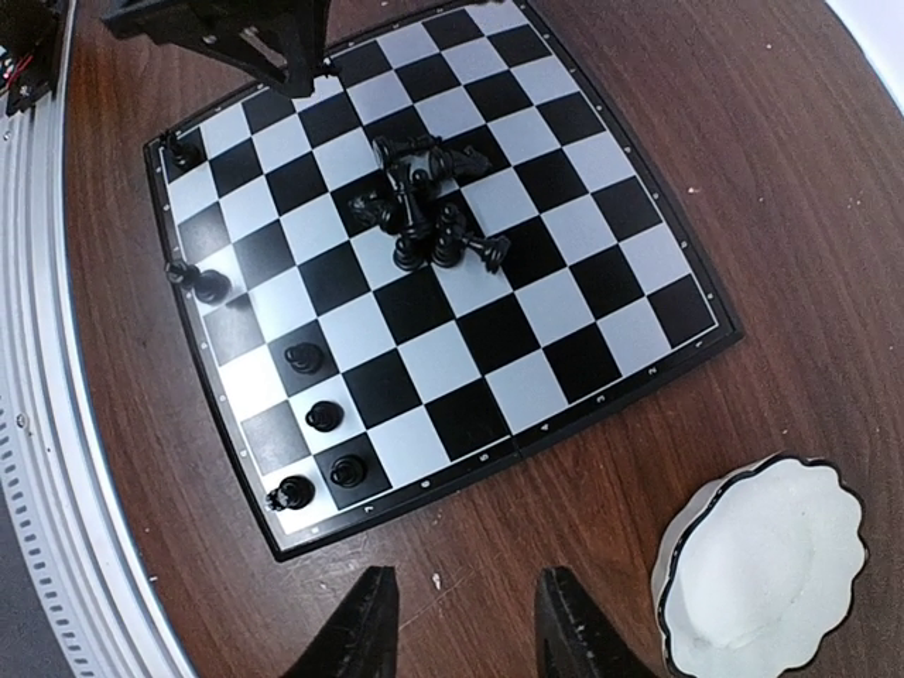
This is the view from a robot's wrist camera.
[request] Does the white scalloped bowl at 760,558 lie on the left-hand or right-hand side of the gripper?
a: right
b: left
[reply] a
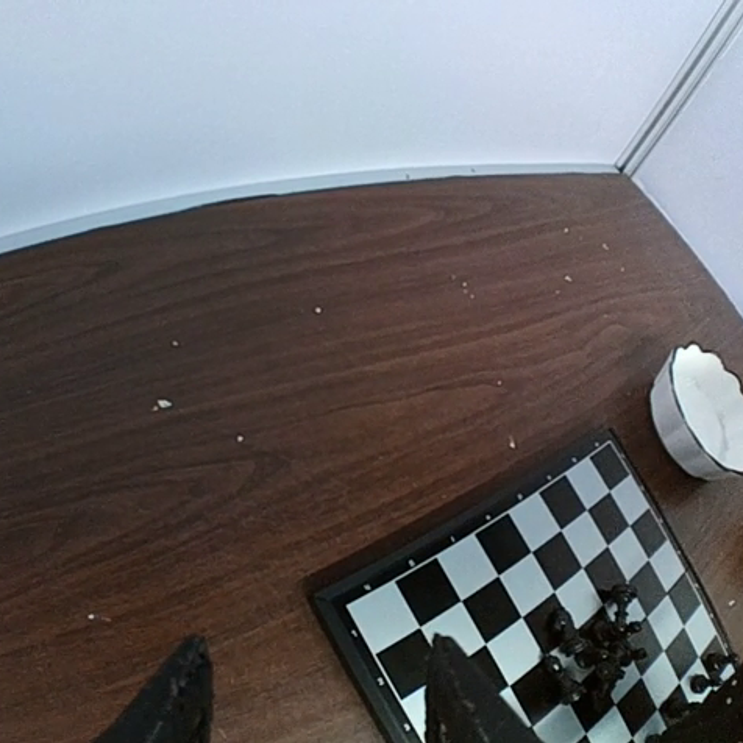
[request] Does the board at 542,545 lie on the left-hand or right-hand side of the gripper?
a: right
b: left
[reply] a
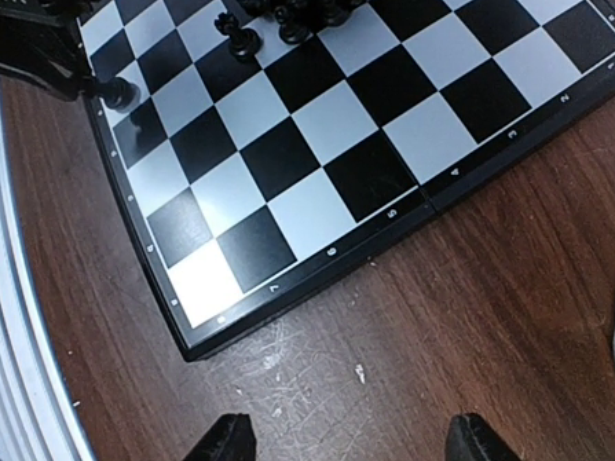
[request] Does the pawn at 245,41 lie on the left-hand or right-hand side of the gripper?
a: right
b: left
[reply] b
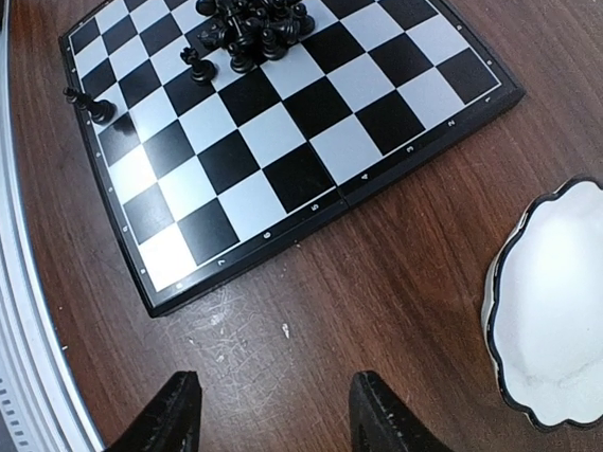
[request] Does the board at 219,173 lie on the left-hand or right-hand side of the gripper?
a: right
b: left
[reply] b
